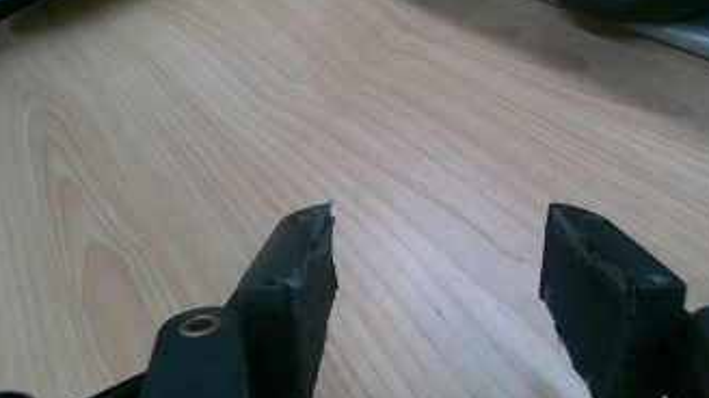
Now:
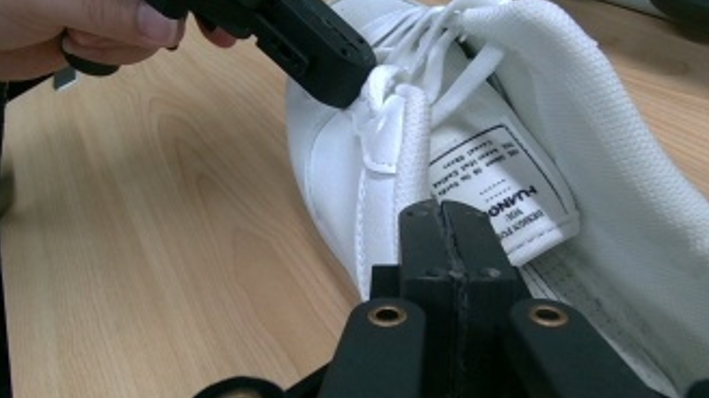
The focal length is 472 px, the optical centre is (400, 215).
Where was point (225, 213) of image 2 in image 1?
[83, 224]
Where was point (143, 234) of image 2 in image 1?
out of view
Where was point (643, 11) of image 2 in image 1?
[546, 0]
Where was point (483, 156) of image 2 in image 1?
moved
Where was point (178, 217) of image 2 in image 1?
[32, 228]
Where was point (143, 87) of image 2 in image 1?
[21, 77]
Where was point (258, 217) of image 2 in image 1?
[116, 229]
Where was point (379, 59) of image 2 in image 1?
moved
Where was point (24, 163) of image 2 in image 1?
out of view
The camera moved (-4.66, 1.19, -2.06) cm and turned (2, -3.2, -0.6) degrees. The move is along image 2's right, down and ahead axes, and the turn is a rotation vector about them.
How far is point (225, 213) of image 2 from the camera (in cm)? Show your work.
Same point in image 1: (83, 224)
Lens distortion: small
Corrected for the turn = (83, 224) rotated by (-2, 3.2, 0.6) degrees = (119, 237)
Shift in x = 119 - 225 = -106 px
Pixels from centre = 119 - 400 = -281 px
Depth = (focal length * move right - pixels from centre * move ahead) / shift = (472 * (-4.66) - (-281) * (-2.06)) / (-106) = (-2199.52 - 578.86) / (-106) = -2778.38 / (-106) = 26.2 cm
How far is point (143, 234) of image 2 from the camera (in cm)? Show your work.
Same point in image 1: out of view, so can't triangulate
Depth by eye ~ 26.5 cm
